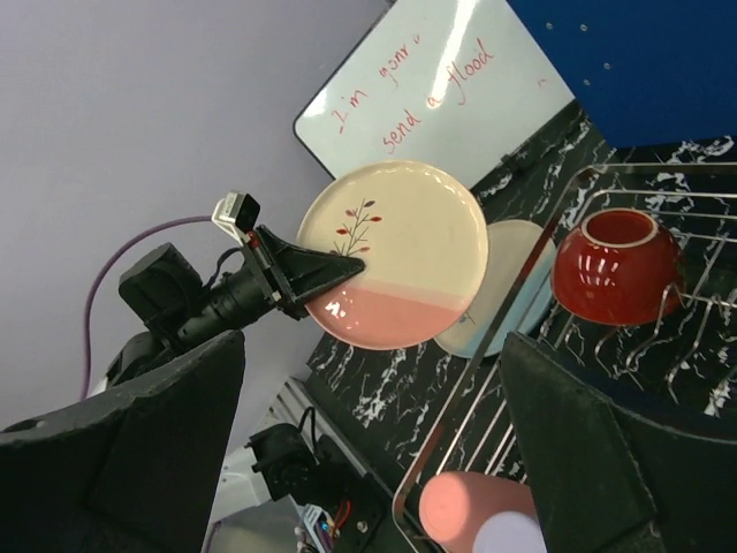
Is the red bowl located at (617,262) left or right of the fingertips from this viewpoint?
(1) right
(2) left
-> (1)
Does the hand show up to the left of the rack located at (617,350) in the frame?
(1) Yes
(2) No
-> (1)
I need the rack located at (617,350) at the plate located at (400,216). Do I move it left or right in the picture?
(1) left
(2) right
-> (1)
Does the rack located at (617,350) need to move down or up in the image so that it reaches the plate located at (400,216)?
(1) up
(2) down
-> (1)
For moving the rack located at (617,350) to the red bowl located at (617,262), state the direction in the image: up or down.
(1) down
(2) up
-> (2)
